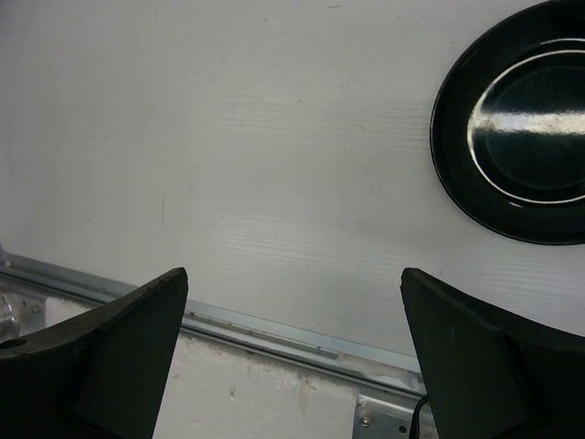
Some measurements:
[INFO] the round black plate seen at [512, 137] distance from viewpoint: 236 millimetres
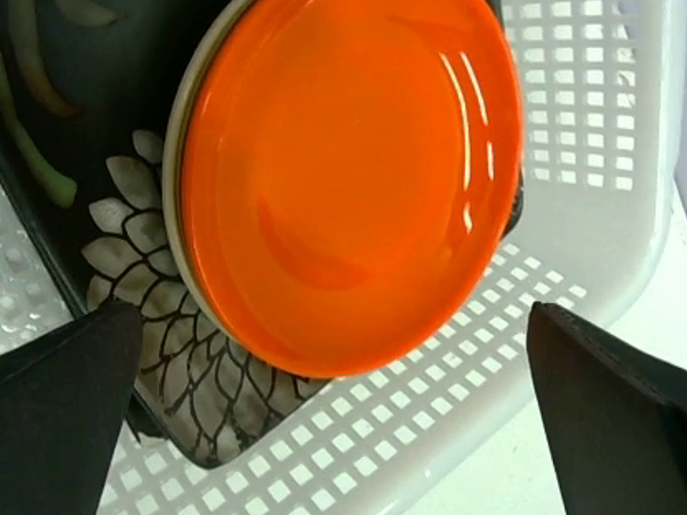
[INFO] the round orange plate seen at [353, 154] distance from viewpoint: 228 millimetres
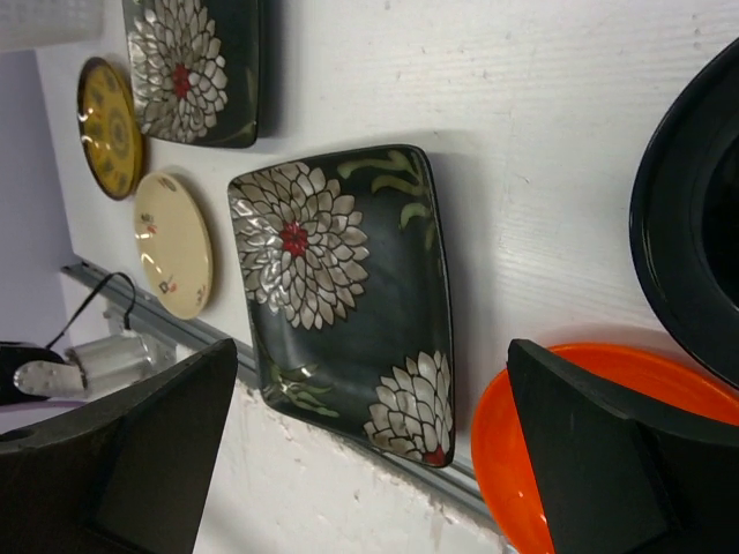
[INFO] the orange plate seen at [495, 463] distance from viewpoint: 255 millimetres
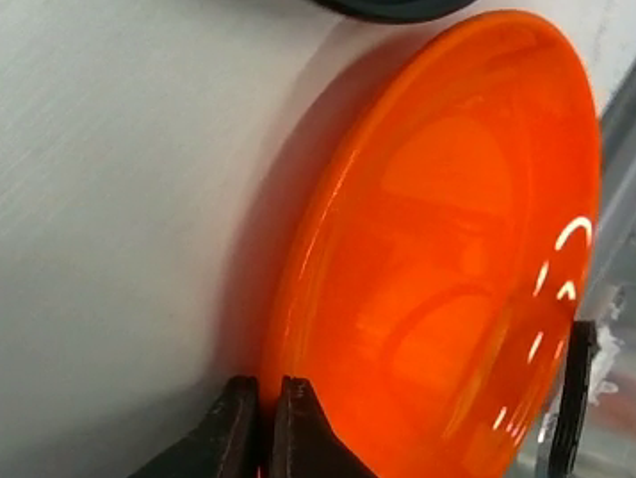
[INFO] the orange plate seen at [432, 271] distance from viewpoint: 179 millimetres
